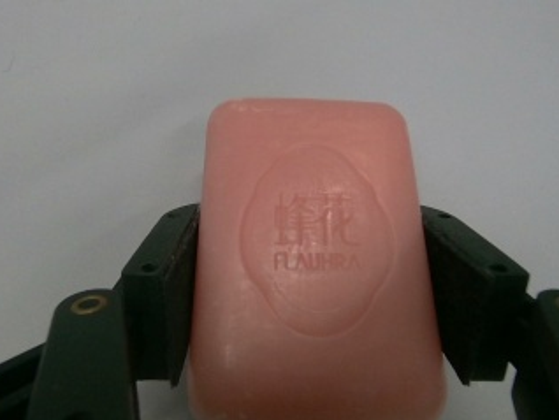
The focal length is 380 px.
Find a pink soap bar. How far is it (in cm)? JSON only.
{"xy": [317, 340], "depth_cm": 7.2}
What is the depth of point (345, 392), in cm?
7.0
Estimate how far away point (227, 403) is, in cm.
7.0
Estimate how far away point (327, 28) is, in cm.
14.4
